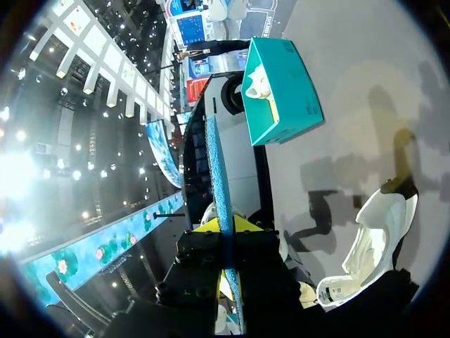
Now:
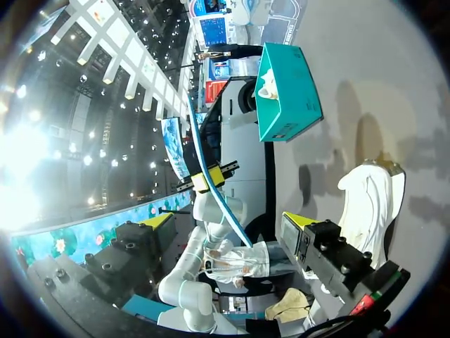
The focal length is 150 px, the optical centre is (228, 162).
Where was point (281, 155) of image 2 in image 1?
[275, 157]
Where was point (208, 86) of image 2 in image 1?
[189, 85]
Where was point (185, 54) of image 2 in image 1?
[164, 55]
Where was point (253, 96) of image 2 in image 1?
[237, 93]
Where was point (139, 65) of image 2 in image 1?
[118, 71]
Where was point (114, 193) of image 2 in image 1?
[107, 204]
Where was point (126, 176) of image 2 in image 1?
[116, 185]
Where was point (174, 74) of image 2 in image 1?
[154, 76]
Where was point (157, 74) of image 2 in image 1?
[137, 79]
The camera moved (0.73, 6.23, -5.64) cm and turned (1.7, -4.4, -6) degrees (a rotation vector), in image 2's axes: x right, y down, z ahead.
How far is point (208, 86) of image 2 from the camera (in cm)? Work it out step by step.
Same point in image 1: (189, 85)
Lens distortion: too large to triangulate
Depth by eye: about 615.7 cm
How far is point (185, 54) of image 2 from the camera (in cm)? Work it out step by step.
Same point in image 1: (164, 55)
Lens distortion: too large to triangulate
Depth by eye: about 616.5 cm
